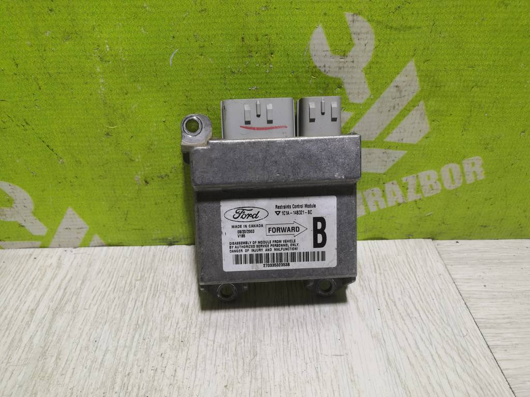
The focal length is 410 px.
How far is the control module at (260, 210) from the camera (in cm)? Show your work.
Endpoints: (229, 99), (229, 301)
True size: about 13.3 cm
Size in the image = 301 - 99 = 202 px
Distance = focal length * true size / size in the image = 410 * 13.3 / 202 = 27.0 cm
